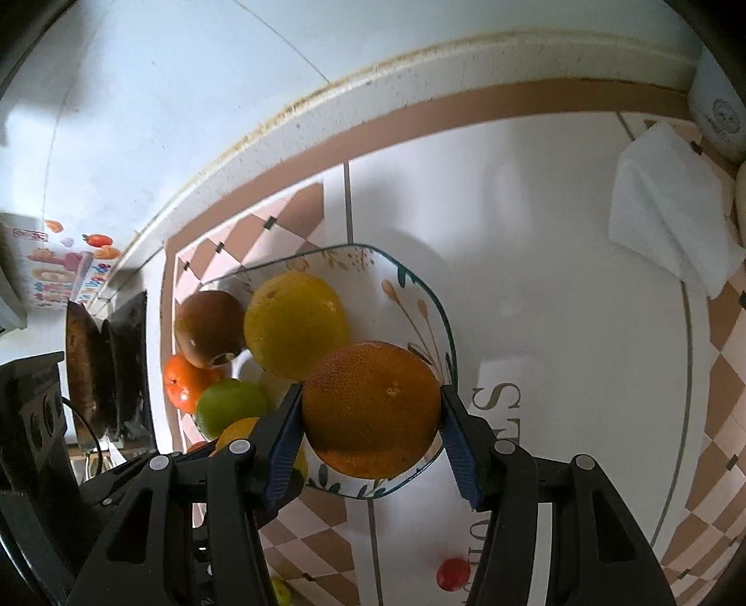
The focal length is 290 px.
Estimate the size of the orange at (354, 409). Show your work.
Physical size ≈ 4.9 cm
Edges: (301, 409), (440, 409)
Size in the image = 440 − 301 = 139 px
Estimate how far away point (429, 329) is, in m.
0.15
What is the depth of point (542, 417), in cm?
13.7
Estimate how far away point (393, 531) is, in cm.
17.1
